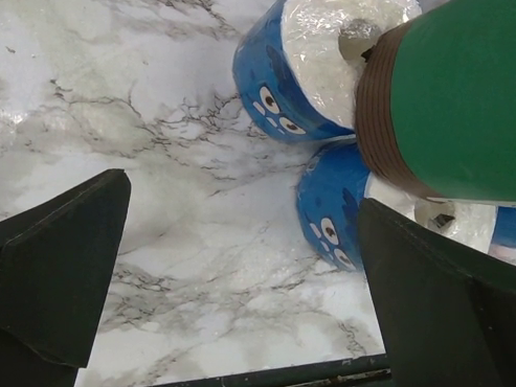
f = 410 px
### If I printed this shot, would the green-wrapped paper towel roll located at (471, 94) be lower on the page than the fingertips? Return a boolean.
False.

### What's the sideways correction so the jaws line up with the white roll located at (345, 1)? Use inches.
2.5 in to the right.

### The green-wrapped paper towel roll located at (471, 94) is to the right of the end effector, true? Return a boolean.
True

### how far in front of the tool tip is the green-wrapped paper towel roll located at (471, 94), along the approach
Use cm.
5.2 cm.

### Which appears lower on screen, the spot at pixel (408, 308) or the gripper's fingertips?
The spot at pixel (408, 308).

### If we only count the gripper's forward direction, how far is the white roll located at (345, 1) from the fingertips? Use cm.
15.4 cm.

